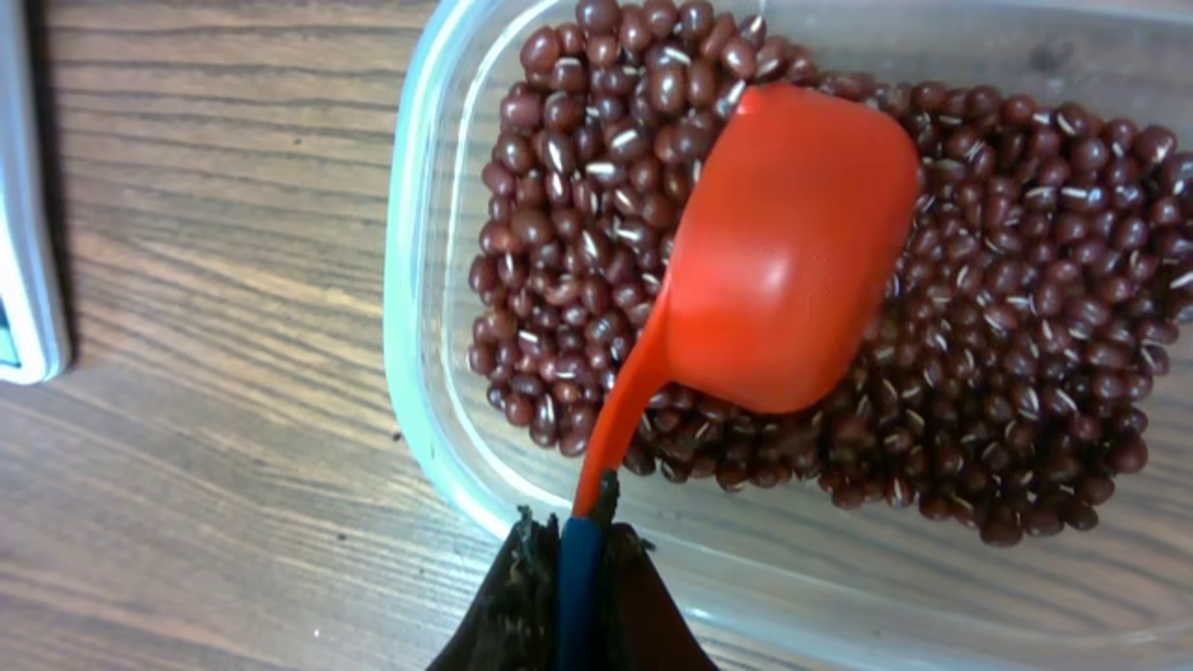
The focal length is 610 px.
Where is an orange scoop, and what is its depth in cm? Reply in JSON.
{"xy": [796, 215], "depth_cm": 9.6}
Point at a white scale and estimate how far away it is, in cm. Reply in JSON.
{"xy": [34, 351], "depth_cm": 22.3}
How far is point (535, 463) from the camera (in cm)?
19.2
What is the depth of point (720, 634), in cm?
19.4
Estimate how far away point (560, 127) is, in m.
0.121
